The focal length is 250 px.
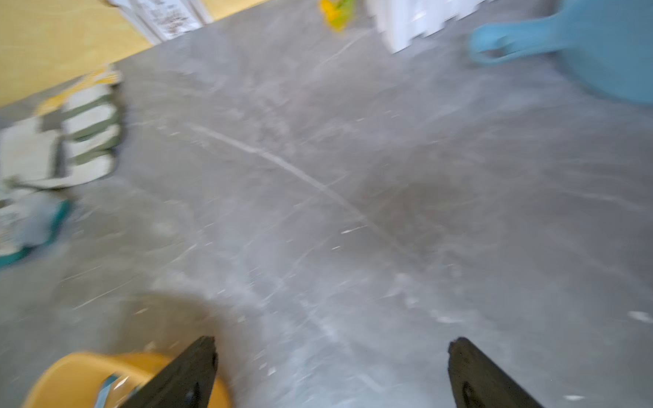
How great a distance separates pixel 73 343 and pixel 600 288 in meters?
0.51

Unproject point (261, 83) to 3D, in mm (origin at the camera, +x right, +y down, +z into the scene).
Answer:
(-84, -146, 325)

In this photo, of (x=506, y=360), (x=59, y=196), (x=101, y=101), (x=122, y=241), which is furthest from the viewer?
(x=101, y=101)

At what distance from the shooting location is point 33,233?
33.0cm

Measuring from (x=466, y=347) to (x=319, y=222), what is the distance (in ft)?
0.56

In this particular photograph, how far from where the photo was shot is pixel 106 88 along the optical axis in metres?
0.38

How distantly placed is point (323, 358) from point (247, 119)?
263mm

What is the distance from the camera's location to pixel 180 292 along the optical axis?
26.6cm

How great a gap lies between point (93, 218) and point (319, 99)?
34.3cm

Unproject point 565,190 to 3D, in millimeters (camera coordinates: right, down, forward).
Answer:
(189, -10, 197)

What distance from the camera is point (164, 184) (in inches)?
12.60

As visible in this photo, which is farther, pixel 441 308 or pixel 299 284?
pixel 299 284

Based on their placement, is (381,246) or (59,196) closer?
(381,246)

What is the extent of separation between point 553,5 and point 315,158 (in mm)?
270

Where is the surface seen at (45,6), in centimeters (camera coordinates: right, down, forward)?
(-43.5, -28.3, 38.5)

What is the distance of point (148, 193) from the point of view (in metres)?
0.32

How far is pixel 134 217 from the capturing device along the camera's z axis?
31.8 centimetres

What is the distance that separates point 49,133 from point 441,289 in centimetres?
59.8

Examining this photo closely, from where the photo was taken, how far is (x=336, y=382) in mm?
200

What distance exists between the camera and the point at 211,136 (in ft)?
1.05

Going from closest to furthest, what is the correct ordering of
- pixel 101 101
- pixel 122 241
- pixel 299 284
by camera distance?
pixel 299 284, pixel 122 241, pixel 101 101

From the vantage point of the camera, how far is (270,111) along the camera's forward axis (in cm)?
30.7
